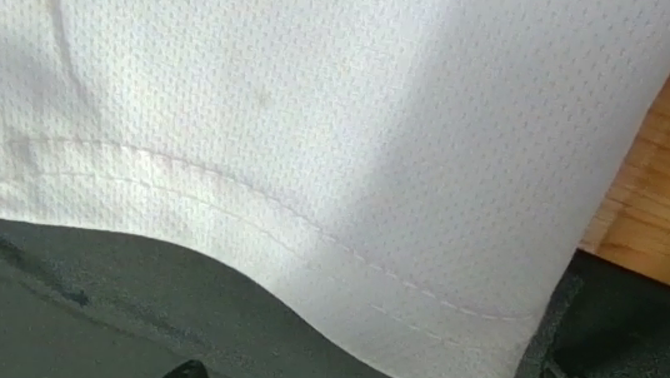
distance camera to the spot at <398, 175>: 4.8 in
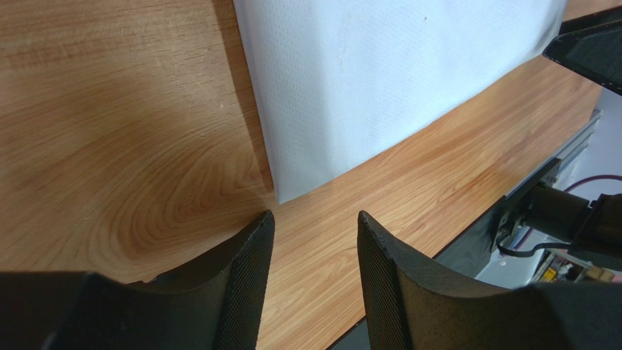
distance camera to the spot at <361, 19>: 5.0 in
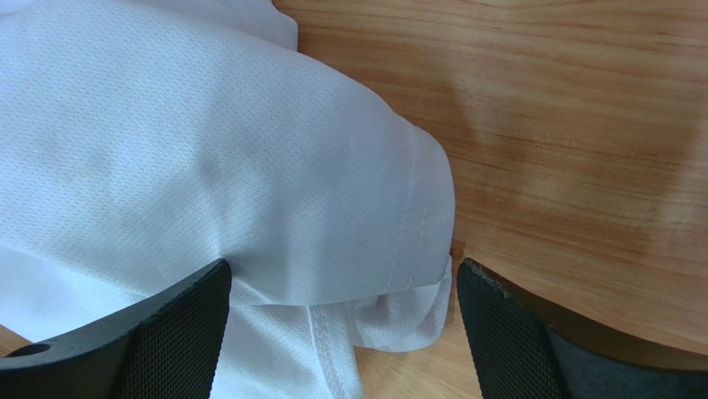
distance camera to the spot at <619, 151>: 5.3 in
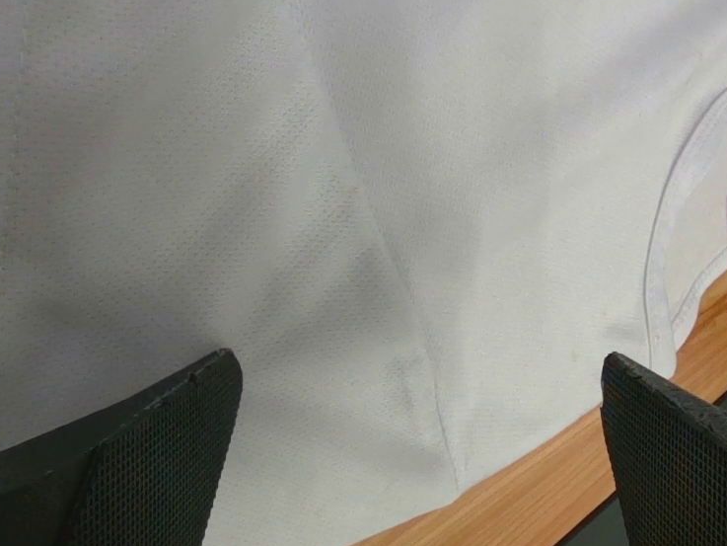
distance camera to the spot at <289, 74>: 5.8 in
